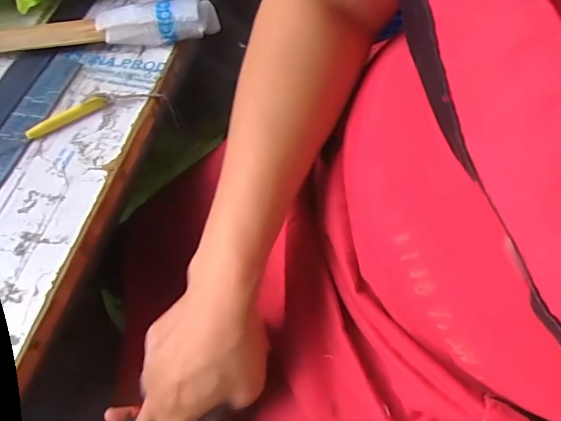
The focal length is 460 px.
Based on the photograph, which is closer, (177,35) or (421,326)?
(421,326)

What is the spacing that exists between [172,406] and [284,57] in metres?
0.238

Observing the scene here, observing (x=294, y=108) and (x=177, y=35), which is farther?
(x=177, y=35)

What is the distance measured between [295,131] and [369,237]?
0.287 feet

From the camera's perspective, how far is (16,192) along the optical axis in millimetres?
387

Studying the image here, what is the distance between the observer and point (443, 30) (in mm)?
184

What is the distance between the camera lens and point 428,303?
0.262 meters

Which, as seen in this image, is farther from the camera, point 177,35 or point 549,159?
point 177,35

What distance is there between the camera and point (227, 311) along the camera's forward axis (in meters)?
0.293

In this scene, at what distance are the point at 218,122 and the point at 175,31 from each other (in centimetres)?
47.8

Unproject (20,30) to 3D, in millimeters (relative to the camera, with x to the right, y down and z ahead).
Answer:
(-273, -189, 480)

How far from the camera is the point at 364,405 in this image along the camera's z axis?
30.0 cm

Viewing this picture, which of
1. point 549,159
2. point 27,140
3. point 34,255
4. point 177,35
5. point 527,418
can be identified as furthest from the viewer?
point 177,35

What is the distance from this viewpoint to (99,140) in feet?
1.368

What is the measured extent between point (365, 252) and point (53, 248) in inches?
9.48

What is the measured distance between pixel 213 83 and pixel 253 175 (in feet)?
1.969

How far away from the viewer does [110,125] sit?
42.8 centimetres

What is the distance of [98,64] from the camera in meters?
0.473

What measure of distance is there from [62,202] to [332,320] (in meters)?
0.241

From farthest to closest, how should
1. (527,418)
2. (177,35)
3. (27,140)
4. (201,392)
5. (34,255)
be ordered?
(177,35)
(27,140)
(34,255)
(201,392)
(527,418)

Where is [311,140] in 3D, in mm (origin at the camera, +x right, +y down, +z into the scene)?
(21, -49, 317)

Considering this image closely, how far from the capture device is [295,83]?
301mm

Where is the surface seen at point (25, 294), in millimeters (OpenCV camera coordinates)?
(-188, 62, 336)
